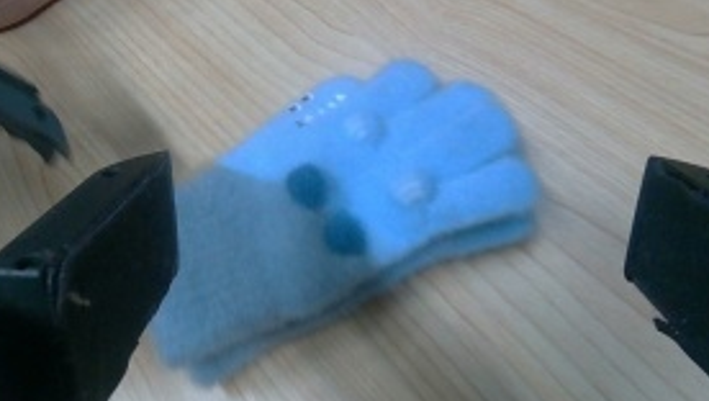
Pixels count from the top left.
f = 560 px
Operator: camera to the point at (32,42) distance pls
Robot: From the viewpoint of this photo, the point at (32,42) is 261 millimetres away.
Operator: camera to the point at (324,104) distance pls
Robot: From the viewpoint of this photo, the point at (324,104) is 198 millimetres away.
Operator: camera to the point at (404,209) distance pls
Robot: From the viewpoint of this photo, the point at (404,209) is 177 millimetres away.
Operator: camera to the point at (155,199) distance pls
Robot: From the viewpoint of this photo, the point at (155,199) is 87 millimetres away.
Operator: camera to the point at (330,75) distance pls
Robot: From the viewpoint of this photo, the point at (330,75) is 224 millimetres away.
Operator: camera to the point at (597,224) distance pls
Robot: From the viewpoint of this photo, the point at (597,224) is 181 millimetres away.
